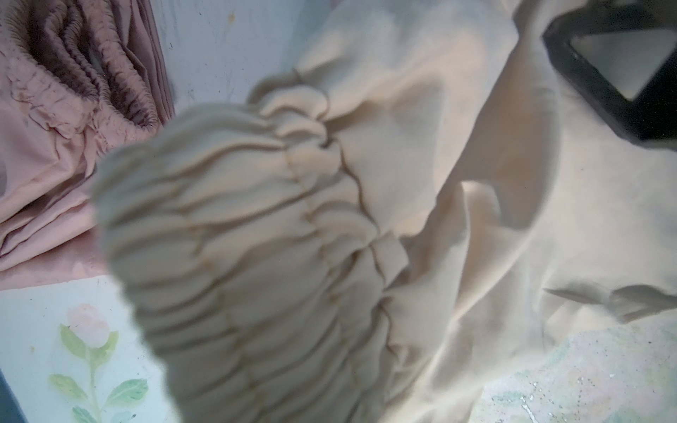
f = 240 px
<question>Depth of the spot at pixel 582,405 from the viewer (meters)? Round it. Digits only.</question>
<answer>0.26</answer>
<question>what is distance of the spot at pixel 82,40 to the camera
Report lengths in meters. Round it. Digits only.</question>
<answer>0.15</answer>
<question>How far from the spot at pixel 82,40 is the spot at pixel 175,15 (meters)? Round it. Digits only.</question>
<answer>0.06</answer>
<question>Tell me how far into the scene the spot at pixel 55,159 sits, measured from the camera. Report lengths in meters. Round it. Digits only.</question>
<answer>0.15</answer>
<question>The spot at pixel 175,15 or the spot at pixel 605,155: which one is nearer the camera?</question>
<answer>spot at pixel 605,155</answer>
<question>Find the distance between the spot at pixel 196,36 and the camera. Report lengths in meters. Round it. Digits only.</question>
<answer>0.17</answer>
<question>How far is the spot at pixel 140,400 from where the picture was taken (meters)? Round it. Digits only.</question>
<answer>0.26</answer>
